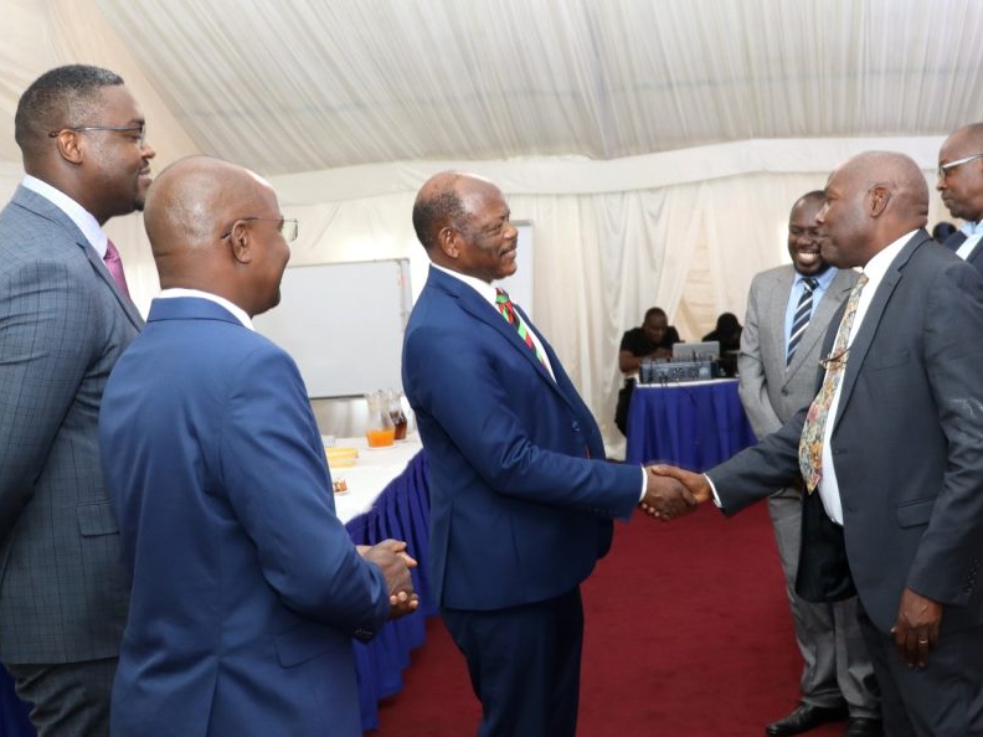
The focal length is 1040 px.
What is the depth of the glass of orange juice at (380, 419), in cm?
527.0
